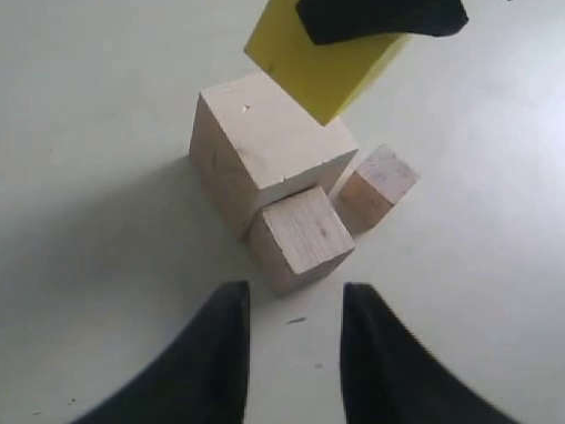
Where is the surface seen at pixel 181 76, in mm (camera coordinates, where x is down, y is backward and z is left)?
(-114, -455, 85)

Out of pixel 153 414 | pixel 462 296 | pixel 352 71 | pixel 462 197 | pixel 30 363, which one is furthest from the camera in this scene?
pixel 462 197

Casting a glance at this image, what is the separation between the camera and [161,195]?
40.4 cm

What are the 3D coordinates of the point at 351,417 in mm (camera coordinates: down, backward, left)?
(39, -108, -13)

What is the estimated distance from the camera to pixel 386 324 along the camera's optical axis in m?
0.098

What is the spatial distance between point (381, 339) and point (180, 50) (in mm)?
420

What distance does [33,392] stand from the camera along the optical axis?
33.2 cm

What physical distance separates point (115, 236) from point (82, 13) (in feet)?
0.675

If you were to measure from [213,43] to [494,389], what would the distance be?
0.356 m

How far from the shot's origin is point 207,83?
0.457 meters

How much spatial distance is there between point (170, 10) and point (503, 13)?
0.365 m

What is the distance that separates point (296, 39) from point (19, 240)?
245 mm

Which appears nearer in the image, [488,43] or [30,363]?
[30,363]

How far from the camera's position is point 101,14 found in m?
0.463

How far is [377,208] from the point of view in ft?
1.357

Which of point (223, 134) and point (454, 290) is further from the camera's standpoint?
point (454, 290)

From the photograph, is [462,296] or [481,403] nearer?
[481,403]

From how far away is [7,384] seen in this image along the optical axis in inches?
13.01

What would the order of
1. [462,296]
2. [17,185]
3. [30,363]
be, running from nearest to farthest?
[30,363], [17,185], [462,296]

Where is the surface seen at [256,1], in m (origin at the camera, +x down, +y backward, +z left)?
(-0.201, -0.512, 0.024)

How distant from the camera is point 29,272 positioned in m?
0.360

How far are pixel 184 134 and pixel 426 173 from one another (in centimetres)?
20.8

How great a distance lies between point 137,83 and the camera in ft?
1.448
